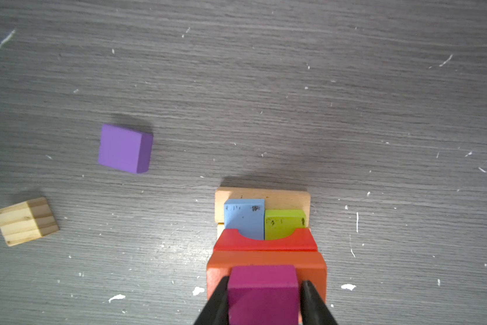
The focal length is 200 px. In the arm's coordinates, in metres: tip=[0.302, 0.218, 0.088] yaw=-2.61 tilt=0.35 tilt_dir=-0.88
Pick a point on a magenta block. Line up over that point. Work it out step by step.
Magenta block: at (263, 306)
Going straight down, the gripper lands at: (267, 289)
Gap right in the picture ≈ 0.000 m
Gap up in the picture ≈ 0.001 m
Picture right, in the arm's axes = (cos(yaw), sin(yaw)) = (cos(-2.61), sin(-2.61)) = (-0.862, -0.507)
Picture up, in the arm's axes = (-sin(yaw), cos(yaw)) = (0.507, -0.862)
Move = gap right · picture right + gap up · picture up = 0.000 · (-0.862, -0.507) + 0.001 · (0.507, -0.862) = (0.001, -0.001) m
Goal = tip + move = (0.302, 0.218) + (0.001, -0.001) = (0.303, 0.217) m
Distance to move = √(0.001² + (-0.001)²) = 0.001 m
Lined up before the move (within 0.02 m)? 0.001 < 0.02, so yes
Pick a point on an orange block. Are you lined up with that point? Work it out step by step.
Orange block: at (266, 258)
Going straight down, the gripper lands at: (267, 289)
Gap right in the picture ≈ 0.000 m
Gap up in the picture ≈ 0.009 m
Picture right, in the arm's axes = (cos(yaw), sin(yaw)) = (cos(-2.61), sin(-2.61)) = (-0.862, -0.507)
Picture up, in the arm's axes = (-sin(yaw), cos(yaw)) = (0.507, -0.862)
Move = gap right · picture right + gap up · picture up = 0.000 · (-0.862, -0.507) + 0.009 · (0.507, -0.862) = (0.005, -0.008) m
Goal = tip + move = (0.302, 0.218) + (0.005, -0.008) = (0.307, 0.210) m
Distance to move = √(0.005² + (-0.008)²) = 0.009 m
Lined up (within 0.02 m)? 0.009 < 0.02, so yes
